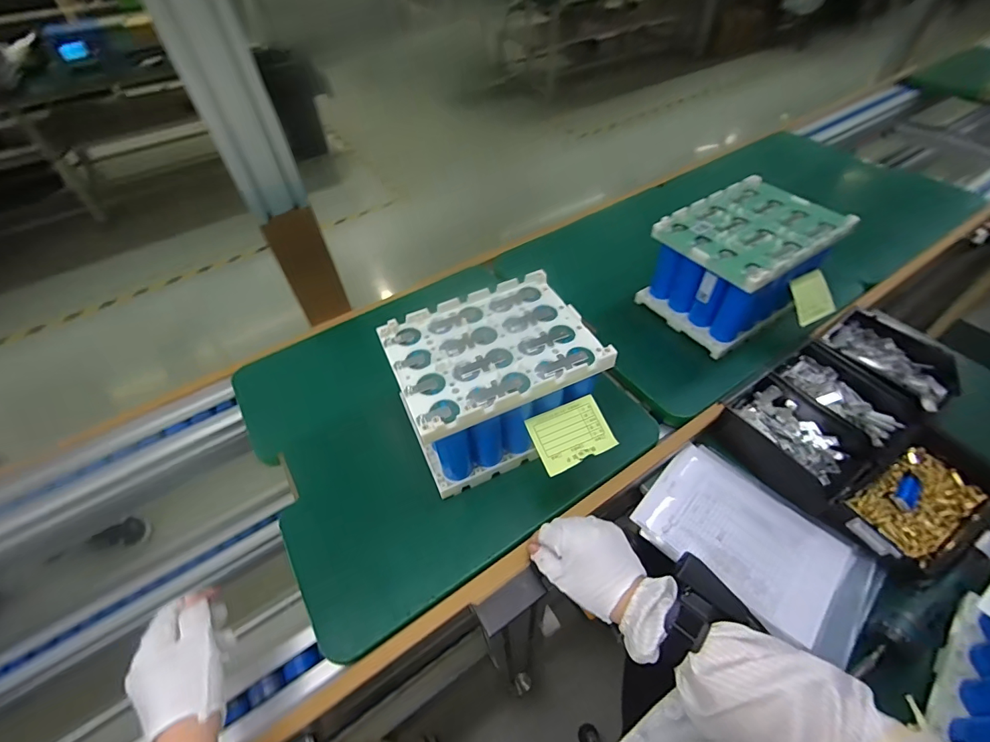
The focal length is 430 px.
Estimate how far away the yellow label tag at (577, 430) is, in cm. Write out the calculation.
Opposite edges: (536, 451), (604, 417)
Actual span ≈ 8.9 cm
Span in pixels = sqrt((604 - 536)^2 + (451 - 417)^2) = 76 px
Distance from the camera = focal length * actual span / span in pixels = 430 * 8.9 / 76 = 50.4 cm
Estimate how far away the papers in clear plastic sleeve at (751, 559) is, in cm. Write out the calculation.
Opposite edges: (653, 482), (865, 624)
Actual span ≈ 31.7 cm
Span in pixels = sqrt((865 - 653)^2 + (624 - 482)^2) = 255 px
Distance from the camera = focal length * actual span / span in pixels = 430 * 31.7 / 255 = 53.5 cm
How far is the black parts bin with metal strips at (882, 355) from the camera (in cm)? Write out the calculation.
Opposite edges: (842, 319), (957, 395)
Actual span ≈ 20.3 cm
Span in pixels = sqrt((957 - 842)^2 + (395 - 319)^2) = 138 px
Distance from the camera = focal length * actual span / span in pixels = 430 * 20.3 / 138 = 63.3 cm
